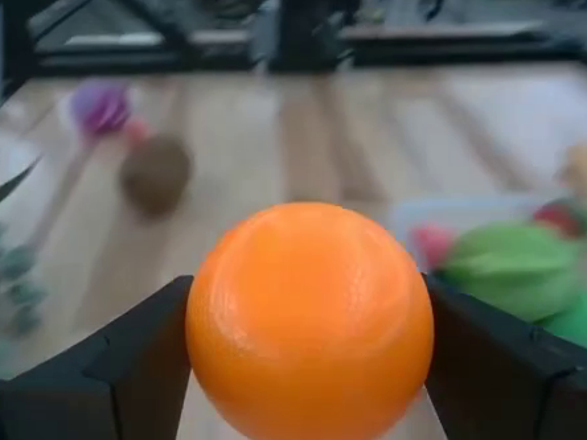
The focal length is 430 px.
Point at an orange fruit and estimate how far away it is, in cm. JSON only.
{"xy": [308, 327], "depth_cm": 7.0}
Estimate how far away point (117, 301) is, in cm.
26.5
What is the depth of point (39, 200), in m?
0.352
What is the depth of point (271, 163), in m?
0.389
